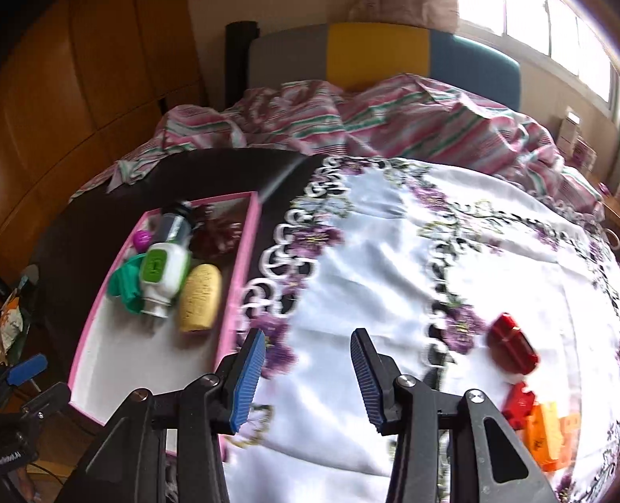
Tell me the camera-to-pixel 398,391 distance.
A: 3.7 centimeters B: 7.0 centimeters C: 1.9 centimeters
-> B
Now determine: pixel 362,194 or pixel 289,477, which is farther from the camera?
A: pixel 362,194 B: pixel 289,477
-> A
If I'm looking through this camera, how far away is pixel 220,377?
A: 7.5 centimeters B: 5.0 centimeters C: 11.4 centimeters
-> A
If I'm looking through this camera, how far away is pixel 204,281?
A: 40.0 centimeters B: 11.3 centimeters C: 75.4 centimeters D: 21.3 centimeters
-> D
